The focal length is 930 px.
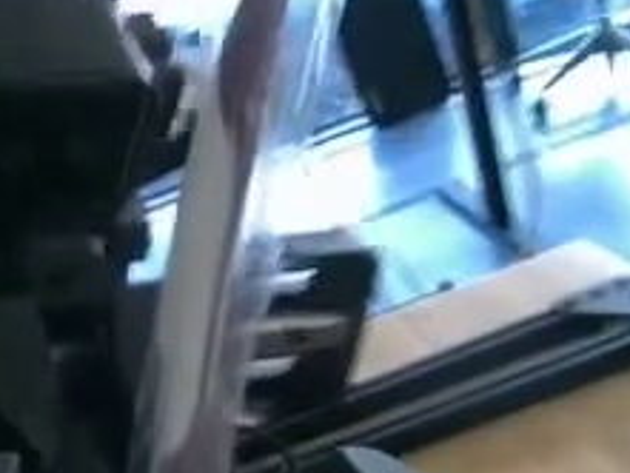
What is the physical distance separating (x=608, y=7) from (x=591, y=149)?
909mm

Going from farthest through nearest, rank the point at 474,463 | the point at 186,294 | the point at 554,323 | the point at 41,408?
the point at 554,323 > the point at 474,463 > the point at 41,408 > the point at 186,294

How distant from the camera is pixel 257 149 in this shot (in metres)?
0.142

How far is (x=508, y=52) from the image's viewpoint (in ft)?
12.811

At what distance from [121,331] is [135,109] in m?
0.054

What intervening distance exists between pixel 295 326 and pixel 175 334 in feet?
0.382

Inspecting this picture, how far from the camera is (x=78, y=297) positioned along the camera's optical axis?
230 millimetres

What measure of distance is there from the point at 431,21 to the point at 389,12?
165 mm

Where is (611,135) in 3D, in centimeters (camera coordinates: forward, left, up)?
(326.2, -90.9, 31.0)

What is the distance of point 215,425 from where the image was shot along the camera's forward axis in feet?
0.509

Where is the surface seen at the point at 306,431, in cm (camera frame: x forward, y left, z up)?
(68.4, 0.8, -14.3)

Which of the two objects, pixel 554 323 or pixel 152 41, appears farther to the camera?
pixel 554 323

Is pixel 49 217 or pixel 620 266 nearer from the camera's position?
pixel 49 217

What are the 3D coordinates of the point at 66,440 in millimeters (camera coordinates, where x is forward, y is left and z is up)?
(190, 53, -44)

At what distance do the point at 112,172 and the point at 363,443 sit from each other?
1.487 ft

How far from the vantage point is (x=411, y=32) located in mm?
3698

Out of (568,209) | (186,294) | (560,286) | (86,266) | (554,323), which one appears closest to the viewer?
(186,294)

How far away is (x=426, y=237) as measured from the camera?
2.905 m

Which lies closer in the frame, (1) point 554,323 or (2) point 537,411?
(2) point 537,411

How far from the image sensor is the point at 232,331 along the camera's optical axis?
0.149 metres

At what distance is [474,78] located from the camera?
270.5 cm

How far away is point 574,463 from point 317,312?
1.271ft

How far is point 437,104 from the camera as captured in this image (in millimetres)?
3815
